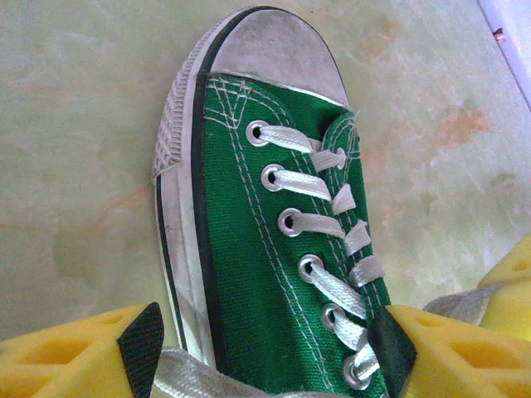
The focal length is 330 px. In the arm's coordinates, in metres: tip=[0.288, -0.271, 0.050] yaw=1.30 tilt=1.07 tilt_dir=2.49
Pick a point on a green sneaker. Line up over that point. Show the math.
Green sneaker: pixel (274, 274)
Going straight down, the gripper lands at: (256, 302)
Error right in the image ≈ 0.007 m
Error up in the image ≈ 0.009 m
Image right, in the arm's axes = (cos(yaw), sin(yaw)) = (cos(1.30), sin(1.30)) = (0.267, 0.964)
Image up, in the arm's axes = (-sin(yaw), cos(yaw)) = (-0.964, 0.267)
Move = error right × image right + error up × image up = 0.007 × (0.267, 0.964) + 0.009 × (-0.964, 0.267) = (-0.007, 0.009) m
Target = tip + move = (0.288, -0.271) + (-0.007, 0.009) = (0.281, -0.262) m
Length of the move = √((-0.007)² + 0.009²) = 0.011 m
Already lined up (within 0.02 m)? 0.011 < 0.02, so yes
